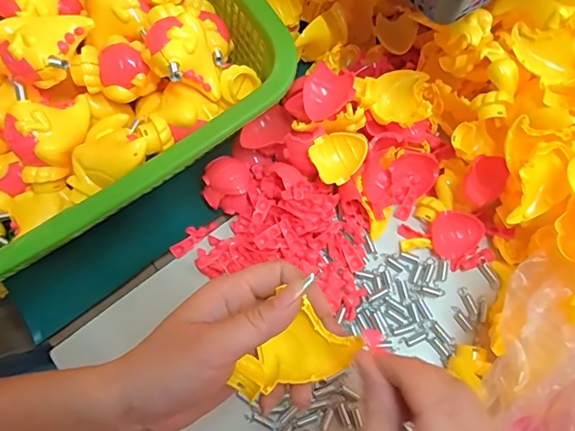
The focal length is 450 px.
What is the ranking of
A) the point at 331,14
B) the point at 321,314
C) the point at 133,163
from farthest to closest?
the point at 331,14
the point at 133,163
the point at 321,314

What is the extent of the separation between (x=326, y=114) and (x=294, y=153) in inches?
1.62

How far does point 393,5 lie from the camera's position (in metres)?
0.395

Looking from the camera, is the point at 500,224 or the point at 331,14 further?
the point at 331,14

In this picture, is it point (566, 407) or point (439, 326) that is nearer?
point (566, 407)

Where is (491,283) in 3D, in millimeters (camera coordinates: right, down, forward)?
(168, 56, 360)

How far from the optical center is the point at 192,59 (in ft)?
1.084

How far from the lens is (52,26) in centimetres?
33.2

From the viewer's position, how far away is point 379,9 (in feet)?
1.324

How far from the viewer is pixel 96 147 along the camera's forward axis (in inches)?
13.22

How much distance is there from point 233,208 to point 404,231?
0.146 m

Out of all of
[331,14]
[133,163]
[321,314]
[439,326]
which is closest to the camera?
[321,314]

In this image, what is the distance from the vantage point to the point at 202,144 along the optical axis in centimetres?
32.1

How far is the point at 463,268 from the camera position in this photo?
36.7cm

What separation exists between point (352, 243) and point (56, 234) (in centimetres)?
21.6

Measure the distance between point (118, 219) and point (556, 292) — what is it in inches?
13.72

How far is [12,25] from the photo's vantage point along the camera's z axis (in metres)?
0.323

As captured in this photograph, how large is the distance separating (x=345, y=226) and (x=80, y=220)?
0.196 m

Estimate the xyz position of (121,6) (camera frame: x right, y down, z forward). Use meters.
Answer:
(-0.129, -0.164, 0.360)

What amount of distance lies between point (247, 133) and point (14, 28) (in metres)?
0.176

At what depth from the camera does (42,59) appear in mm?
321

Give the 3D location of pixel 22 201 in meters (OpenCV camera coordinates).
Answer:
(-0.206, -0.011, 0.365)

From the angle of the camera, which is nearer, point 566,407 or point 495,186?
point 566,407
